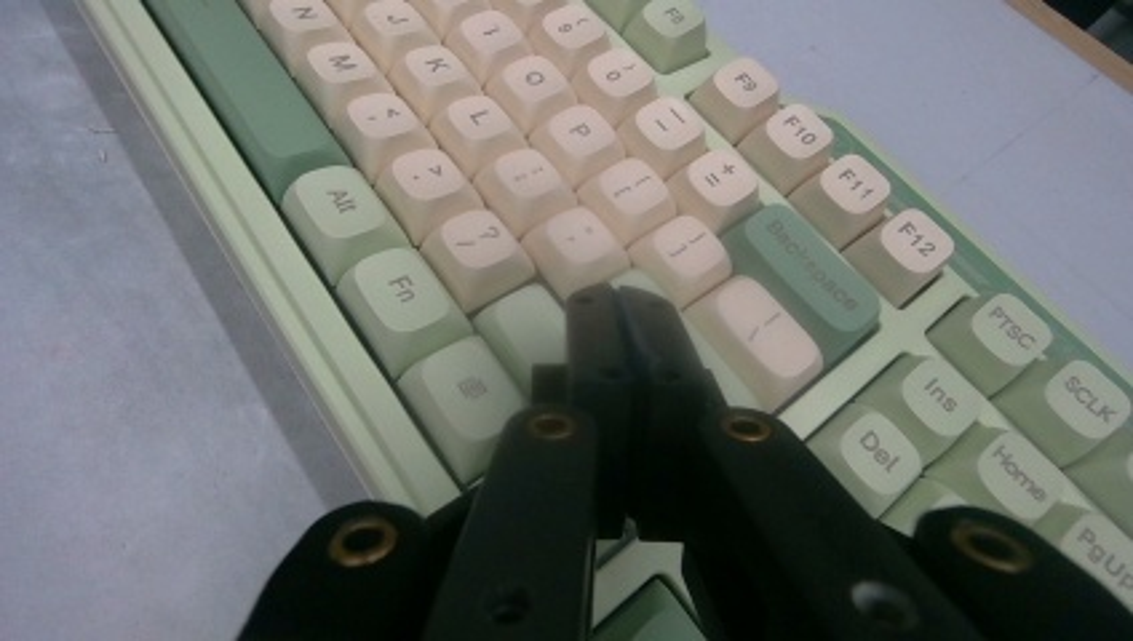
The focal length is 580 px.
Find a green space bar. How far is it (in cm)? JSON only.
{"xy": [276, 129], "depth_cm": 12.1}
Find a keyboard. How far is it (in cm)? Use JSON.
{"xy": [455, 158], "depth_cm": 13.0}
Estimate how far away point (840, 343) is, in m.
0.12
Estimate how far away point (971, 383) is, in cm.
12.7
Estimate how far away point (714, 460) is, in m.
0.07
